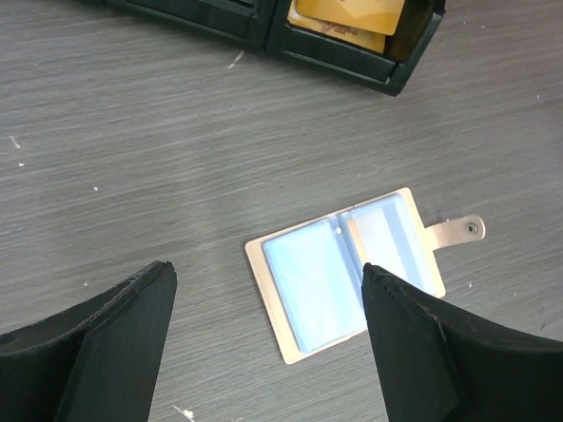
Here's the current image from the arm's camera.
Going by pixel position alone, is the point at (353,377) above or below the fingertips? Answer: below
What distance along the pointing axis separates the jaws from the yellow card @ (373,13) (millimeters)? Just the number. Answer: 244
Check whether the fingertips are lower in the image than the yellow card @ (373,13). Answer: yes
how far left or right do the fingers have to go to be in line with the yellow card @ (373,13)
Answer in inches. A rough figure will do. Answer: 3 to the right
